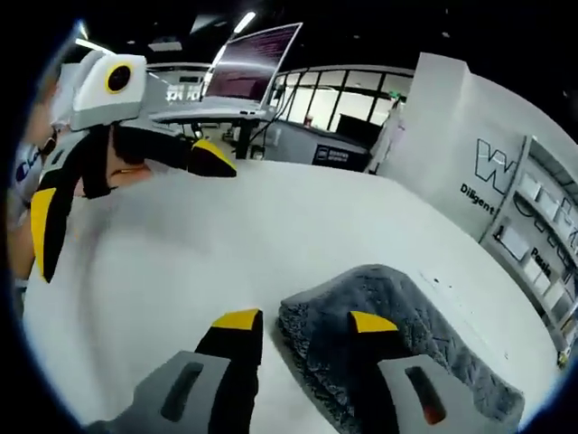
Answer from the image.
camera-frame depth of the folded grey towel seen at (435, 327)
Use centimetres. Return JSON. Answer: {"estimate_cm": 13.4}
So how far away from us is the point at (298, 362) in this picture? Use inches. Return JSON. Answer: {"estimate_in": 4.5}
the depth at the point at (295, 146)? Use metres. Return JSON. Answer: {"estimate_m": 2.179}
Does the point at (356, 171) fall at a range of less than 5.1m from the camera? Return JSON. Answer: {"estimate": true}
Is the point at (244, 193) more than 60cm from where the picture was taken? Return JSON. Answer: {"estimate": false}
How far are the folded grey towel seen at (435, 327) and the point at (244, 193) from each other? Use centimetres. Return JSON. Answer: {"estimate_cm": 32.9}
